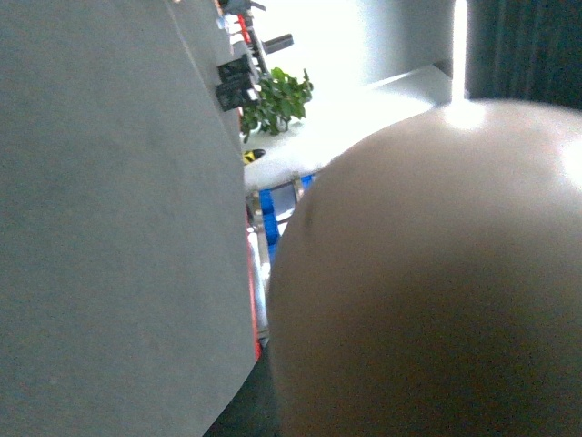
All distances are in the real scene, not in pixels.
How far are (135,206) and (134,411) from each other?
0.25 meters

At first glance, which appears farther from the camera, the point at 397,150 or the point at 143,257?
the point at 143,257

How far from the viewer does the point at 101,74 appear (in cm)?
50.6

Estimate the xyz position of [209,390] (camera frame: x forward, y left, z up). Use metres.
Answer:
(0.516, 0.127, -0.230)

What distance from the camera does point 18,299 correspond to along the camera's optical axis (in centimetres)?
26.4

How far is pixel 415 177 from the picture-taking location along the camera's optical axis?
0.07m

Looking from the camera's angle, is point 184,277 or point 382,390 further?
point 184,277

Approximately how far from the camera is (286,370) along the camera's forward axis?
73mm

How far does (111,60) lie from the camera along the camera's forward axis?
55.0cm

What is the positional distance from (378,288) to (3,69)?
414 mm

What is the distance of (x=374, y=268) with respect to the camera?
6.2cm

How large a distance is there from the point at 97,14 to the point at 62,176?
1.160ft

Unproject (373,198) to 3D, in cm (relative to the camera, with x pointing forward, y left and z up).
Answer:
(6.7, -1.3, 0.5)

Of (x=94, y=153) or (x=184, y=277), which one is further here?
(x=184, y=277)

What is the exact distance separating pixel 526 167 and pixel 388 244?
0.03 metres

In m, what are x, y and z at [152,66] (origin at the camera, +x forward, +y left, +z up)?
(0.729, 0.295, 0.322)

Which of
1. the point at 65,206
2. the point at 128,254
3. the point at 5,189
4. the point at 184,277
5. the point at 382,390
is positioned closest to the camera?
the point at 382,390

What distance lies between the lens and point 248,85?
51.53 inches

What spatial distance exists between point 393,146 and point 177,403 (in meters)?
0.45

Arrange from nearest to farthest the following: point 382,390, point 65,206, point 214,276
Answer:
point 382,390
point 65,206
point 214,276

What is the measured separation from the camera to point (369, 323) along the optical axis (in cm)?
6.1

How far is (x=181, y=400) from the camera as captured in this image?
1.424 feet

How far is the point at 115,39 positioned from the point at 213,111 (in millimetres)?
591
